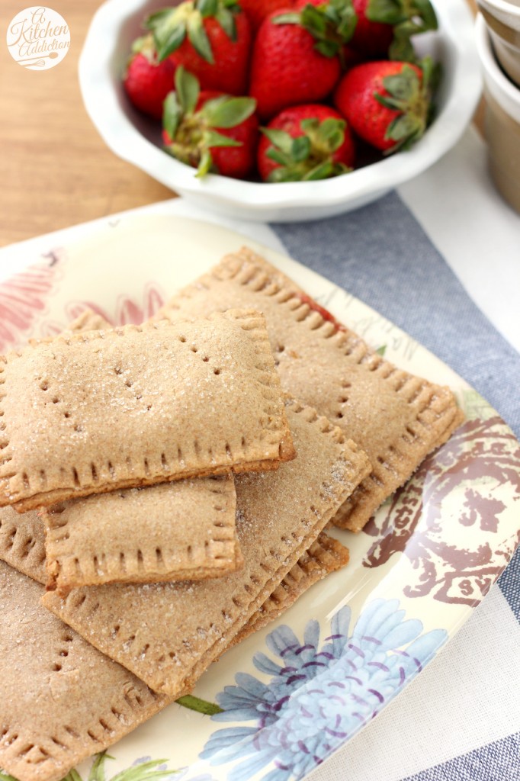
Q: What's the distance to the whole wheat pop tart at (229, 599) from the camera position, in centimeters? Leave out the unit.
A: 36.1
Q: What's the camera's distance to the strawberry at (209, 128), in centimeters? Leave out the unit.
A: 43.8
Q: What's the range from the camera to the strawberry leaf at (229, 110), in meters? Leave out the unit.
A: 0.433
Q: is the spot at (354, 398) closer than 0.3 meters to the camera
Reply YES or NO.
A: NO.
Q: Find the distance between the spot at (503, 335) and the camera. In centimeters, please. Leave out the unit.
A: 44.5
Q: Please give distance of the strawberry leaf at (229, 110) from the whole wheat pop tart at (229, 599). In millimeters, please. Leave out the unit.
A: 182
